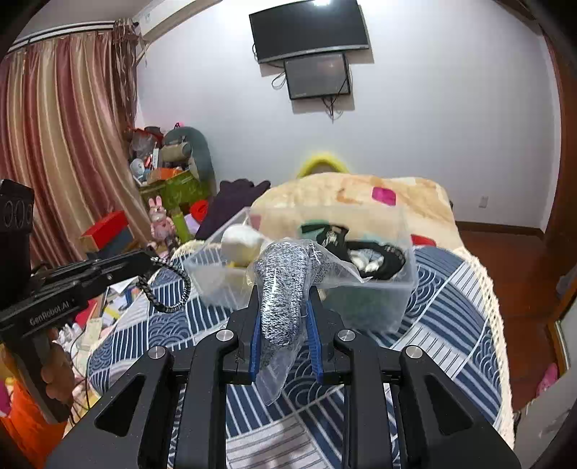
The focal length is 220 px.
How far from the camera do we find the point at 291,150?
1.505m

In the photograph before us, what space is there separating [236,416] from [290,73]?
5.093 feet

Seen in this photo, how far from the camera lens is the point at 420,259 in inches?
10.00

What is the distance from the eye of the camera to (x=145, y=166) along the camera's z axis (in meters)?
1.597

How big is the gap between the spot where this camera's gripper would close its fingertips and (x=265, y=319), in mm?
30

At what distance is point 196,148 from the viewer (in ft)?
5.123

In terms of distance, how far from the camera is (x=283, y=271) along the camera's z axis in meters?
0.114

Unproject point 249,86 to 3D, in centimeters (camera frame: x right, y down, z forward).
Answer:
(-23.0, -108.9, 130.7)

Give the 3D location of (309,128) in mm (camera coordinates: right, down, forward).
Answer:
(187, -751, 1374)

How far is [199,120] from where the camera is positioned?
155.5 cm

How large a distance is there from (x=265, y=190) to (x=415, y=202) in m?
0.587

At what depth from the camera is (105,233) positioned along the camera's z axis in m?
0.853

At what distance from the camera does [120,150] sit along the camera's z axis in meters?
1.404

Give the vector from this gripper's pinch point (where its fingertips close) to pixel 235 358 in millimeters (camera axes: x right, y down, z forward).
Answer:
(-17, 4, -63)

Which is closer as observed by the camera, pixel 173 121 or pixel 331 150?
pixel 331 150

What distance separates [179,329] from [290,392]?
0.175 m

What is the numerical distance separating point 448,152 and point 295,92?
43.07 inches

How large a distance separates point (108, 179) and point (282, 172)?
1414 mm

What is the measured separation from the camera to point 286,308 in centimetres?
10.1

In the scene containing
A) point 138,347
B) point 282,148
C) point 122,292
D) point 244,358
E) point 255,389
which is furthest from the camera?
point 282,148

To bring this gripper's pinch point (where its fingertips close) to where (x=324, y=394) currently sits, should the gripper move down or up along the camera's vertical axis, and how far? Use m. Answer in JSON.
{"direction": "down", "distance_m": 0.100}

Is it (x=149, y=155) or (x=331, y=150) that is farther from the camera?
(x=149, y=155)

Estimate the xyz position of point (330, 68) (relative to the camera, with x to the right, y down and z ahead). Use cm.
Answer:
(29.5, -103.0, 103.3)

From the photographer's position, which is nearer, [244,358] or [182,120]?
[244,358]

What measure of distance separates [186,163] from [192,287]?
157.8 cm

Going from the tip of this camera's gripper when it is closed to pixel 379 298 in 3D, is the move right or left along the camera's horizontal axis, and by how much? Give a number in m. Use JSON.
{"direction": "right", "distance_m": 0.083}

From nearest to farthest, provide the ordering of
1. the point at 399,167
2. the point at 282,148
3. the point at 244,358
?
the point at 244,358
the point at 399,167
the point at 282,148
